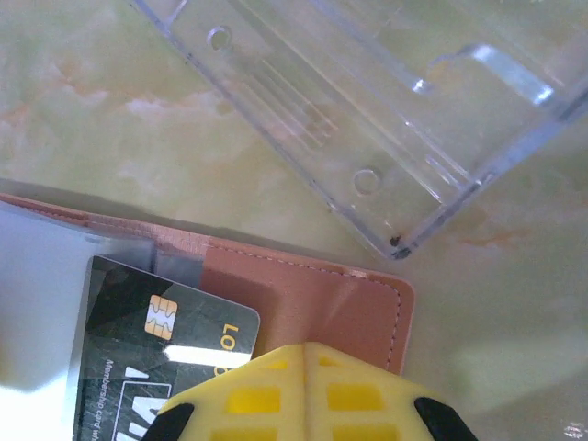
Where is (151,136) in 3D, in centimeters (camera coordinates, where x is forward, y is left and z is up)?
(11.6, 4.7, 2.8)

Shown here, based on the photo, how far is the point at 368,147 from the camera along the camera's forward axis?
94 mm

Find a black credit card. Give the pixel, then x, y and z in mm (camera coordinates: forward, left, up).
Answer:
(156,344), at (99, 39, -35)

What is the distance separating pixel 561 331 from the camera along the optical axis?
0.080m

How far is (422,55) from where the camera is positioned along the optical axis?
0.090 metres

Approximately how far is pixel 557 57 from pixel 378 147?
4.4 centimetres

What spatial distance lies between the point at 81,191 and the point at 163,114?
0.139ft

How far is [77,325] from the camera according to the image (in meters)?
0.108

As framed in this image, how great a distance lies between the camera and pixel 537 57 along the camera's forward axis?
8.2cm

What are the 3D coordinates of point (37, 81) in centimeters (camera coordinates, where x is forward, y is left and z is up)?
(13.3, 9.7, 5.2)

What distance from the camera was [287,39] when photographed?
10.1cm

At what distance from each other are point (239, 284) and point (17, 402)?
0.089 metres

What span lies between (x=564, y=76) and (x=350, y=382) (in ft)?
0.270

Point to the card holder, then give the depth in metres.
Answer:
(340,298), 0.094 metres

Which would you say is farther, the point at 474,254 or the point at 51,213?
the point at 51,213

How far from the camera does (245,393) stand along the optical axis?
0.072 metres

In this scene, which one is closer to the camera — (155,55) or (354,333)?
(354,333)

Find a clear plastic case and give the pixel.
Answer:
(367, 92)

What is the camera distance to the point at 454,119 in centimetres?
8.7

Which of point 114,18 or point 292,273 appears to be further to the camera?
point 114,18
